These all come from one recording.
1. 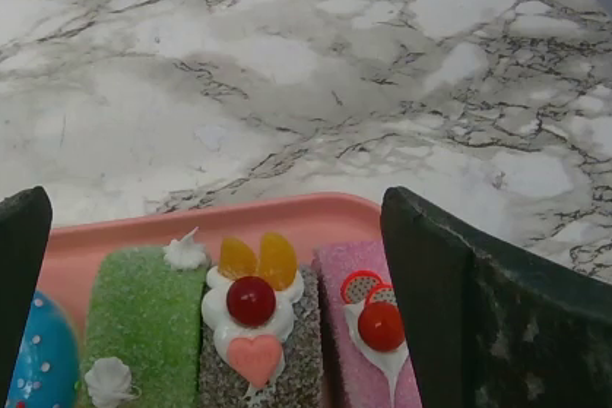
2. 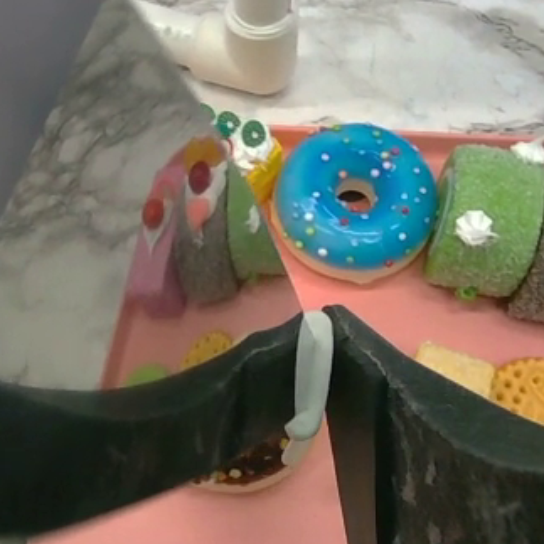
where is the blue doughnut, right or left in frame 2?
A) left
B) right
B
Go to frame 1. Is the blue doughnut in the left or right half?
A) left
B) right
A
